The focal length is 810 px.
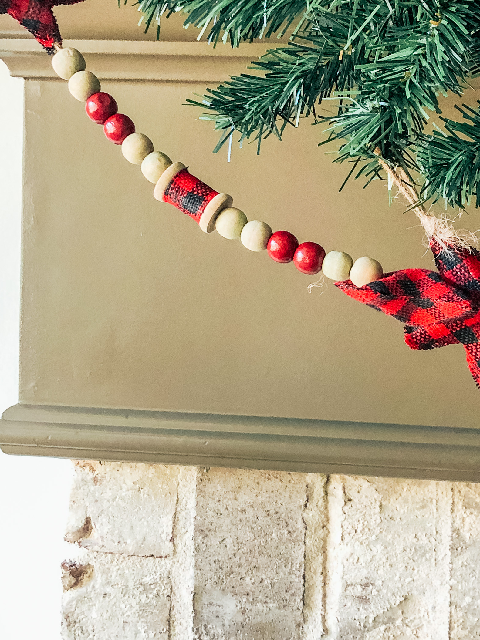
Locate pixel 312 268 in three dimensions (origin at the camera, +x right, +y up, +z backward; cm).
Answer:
(4, 3, -44)

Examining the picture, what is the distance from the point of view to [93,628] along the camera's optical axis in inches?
31.7

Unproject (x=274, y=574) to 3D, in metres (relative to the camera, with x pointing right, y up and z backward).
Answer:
(0.03, -0.23, -0.76)

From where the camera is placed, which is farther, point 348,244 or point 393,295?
point 348,244

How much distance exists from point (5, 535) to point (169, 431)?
10.2 inches

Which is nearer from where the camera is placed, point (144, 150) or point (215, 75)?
point (144, 150)

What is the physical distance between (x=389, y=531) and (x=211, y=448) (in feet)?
0.59

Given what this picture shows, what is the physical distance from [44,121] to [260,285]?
0.78ft

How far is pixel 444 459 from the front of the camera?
0.68m

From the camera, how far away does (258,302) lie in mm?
708

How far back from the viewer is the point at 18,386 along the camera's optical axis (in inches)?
31.4

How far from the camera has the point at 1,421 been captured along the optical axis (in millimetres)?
760

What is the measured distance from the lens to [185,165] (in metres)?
0.53

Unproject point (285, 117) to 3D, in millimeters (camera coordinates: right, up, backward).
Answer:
(25, 112, -440)

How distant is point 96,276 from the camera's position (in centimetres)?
73

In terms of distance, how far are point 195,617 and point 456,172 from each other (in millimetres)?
535

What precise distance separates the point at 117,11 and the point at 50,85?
0.10m

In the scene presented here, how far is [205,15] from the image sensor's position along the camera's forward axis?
0.40m

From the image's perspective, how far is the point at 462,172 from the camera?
1.32 ft

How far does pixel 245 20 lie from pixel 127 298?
37 cm
